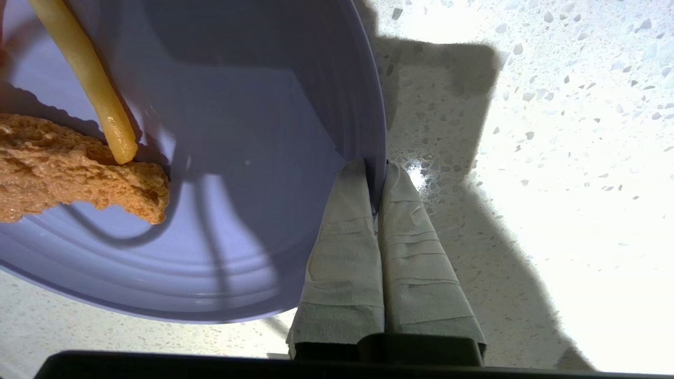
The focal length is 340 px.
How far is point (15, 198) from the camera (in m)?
0.142
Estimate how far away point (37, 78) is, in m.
0.130
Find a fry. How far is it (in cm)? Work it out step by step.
Location: (89, 79)
Edge pixels: (78, 81), (104, 67)
Span in pixels = sqrt((104 - 78)^2 + (81 - 67)^2) = 30 px
Physical span: about 1.0 cm
Depth = focal length * physical span / span in pixels = 340 * 1.0 / 30 = 11.3 cm
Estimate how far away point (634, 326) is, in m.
0.196
